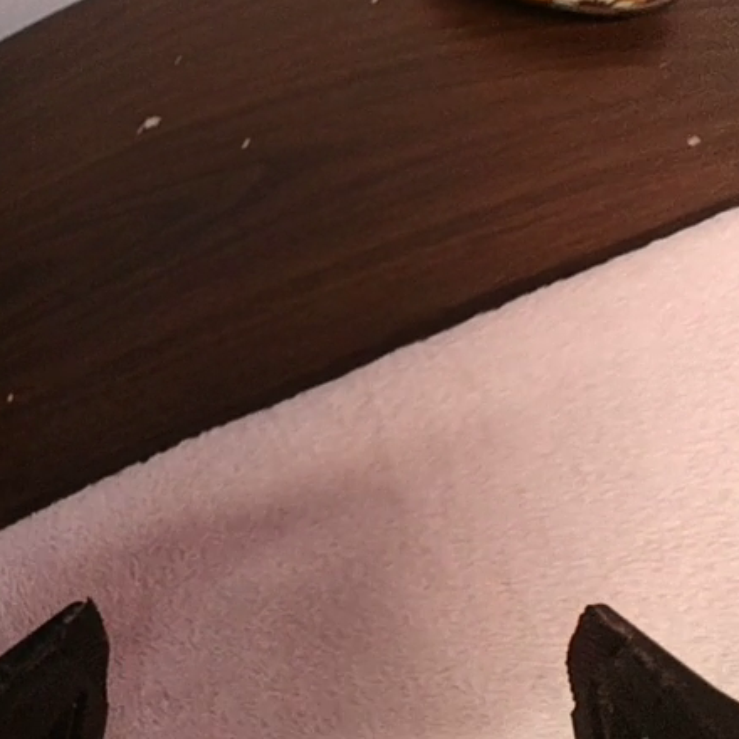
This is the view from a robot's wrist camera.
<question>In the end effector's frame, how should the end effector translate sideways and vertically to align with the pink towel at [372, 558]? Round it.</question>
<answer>right: 0.01 m, down: 0.03 m</answer>
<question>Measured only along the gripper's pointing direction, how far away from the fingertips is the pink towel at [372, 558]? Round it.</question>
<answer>~0.05 m</answer>
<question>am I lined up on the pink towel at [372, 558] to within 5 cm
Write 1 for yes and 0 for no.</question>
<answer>1</answer>
